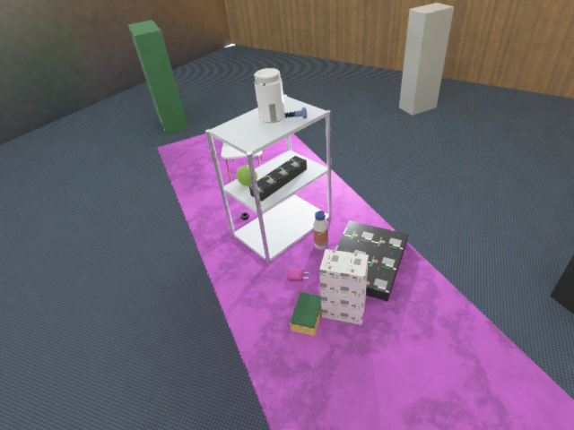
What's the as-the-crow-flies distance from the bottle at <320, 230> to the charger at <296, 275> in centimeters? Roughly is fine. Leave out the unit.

15

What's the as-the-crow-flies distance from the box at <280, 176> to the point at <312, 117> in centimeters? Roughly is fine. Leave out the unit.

18

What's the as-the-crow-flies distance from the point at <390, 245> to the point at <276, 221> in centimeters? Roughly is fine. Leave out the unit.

37

